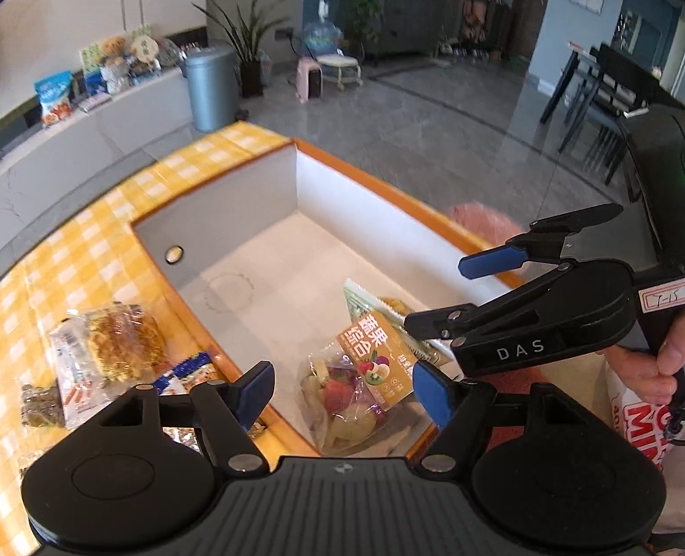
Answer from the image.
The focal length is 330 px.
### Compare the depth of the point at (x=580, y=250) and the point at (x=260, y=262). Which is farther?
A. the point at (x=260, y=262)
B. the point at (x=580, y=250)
A

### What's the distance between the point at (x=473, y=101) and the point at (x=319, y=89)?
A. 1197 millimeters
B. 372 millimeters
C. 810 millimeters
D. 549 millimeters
A

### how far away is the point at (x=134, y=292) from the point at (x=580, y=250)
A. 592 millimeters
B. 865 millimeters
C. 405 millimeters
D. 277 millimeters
C

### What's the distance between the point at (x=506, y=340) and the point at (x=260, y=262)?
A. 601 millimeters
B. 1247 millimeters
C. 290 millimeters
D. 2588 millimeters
C

